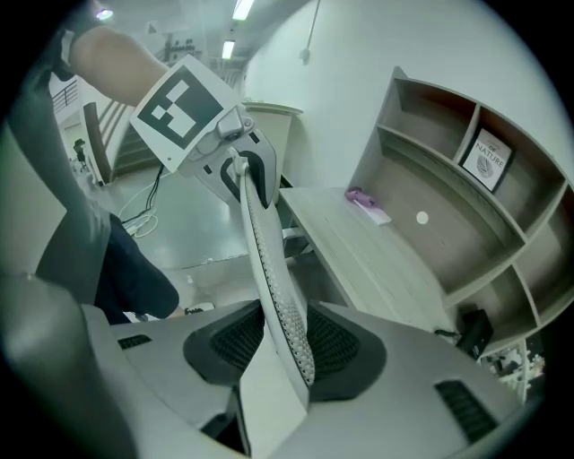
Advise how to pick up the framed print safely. Grip it gently by the frame's edges.
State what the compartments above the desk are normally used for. Storing and displaying items
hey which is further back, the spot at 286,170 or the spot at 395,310 The spot at 286,170.
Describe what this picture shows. A fisheye view shows a gripper in front of a light desk with shelves holding a framed print, with a person's arm and leg at the left and a black-and-white square marker near the top.
